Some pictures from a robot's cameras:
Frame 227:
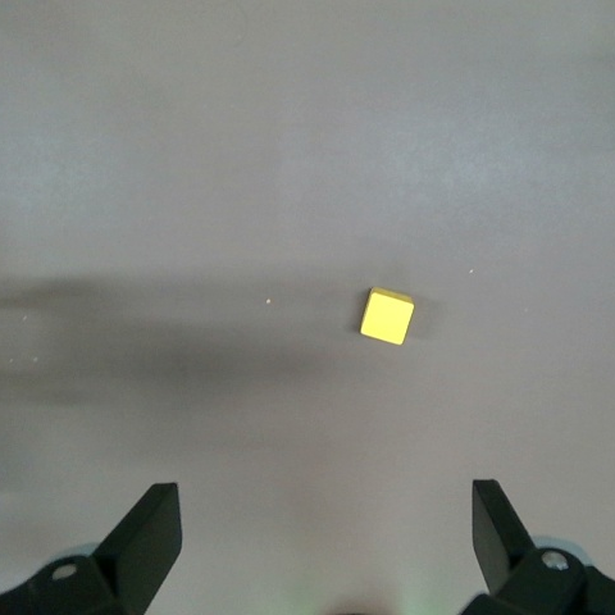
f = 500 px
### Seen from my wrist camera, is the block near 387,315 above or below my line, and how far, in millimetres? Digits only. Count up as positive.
7

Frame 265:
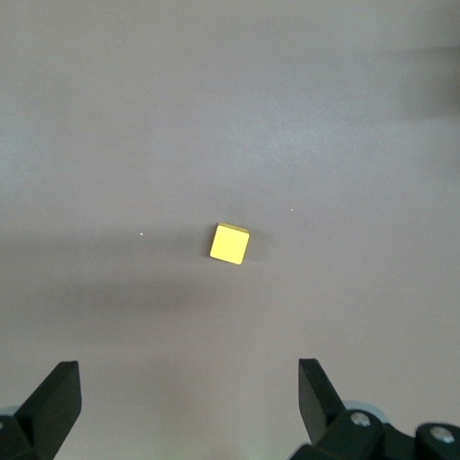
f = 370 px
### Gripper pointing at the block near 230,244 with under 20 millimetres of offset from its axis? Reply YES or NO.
NO

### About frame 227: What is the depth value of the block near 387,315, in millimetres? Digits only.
554

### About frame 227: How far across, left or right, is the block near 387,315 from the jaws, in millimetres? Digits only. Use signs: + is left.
-46

